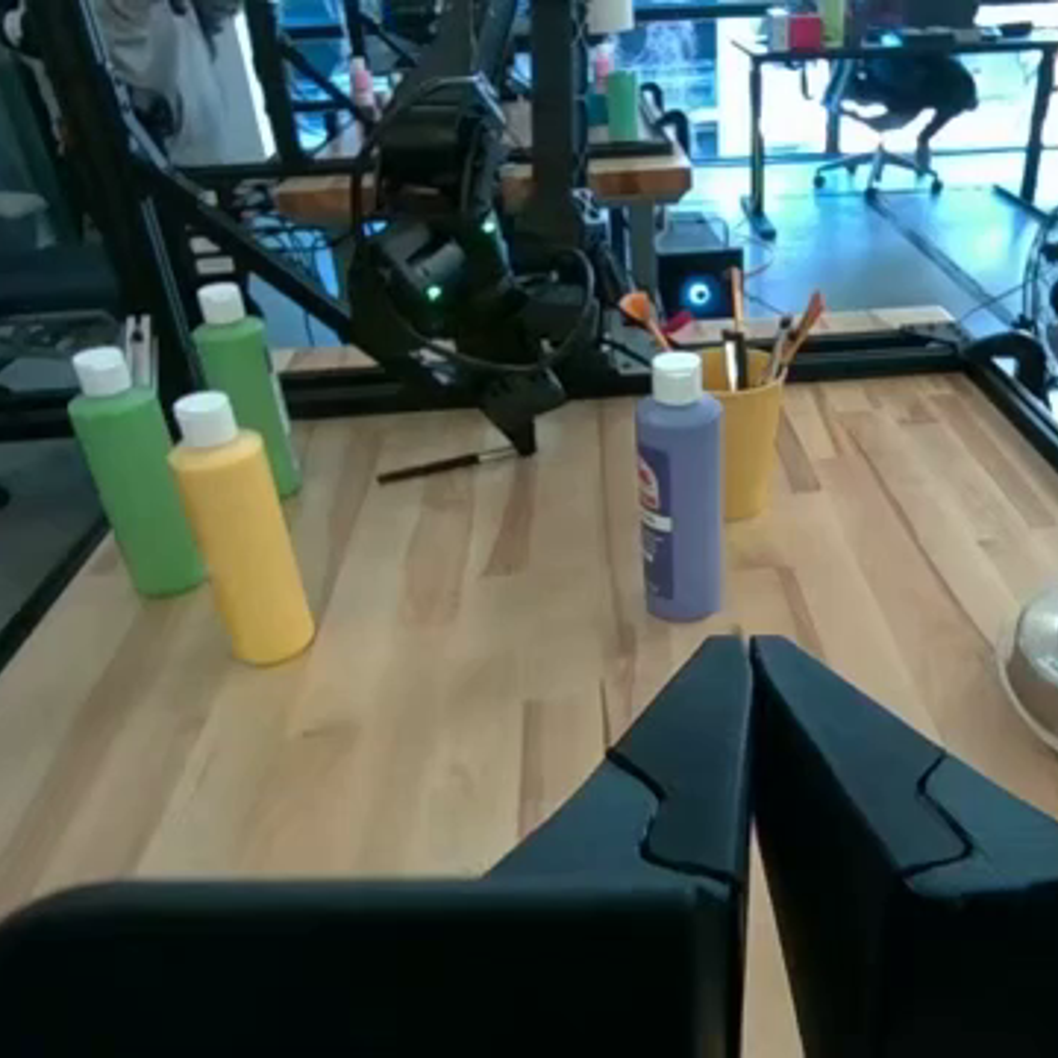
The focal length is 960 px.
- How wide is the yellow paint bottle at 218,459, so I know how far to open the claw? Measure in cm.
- The breadth of the yellow paint bottle at 218,459 is about 4.5cm.
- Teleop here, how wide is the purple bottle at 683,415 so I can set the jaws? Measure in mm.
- Measured across, the purple bottle at 683,415 comes to 46mm.
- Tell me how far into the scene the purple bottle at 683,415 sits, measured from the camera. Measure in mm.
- The purple bottle at 683,415 sits 528mm from the camera.
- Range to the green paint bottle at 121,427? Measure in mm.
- The estimated depth of the green paint bottle at 121,427 from the camera is 570mm.
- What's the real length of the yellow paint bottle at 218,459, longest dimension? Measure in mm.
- The span of the yellow paint bottle at 218,459 along its longest direction is 162mm.
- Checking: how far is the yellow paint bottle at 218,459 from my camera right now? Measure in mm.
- The distance between the lens and the yellow paint bottle at 218,459 is 502mm.
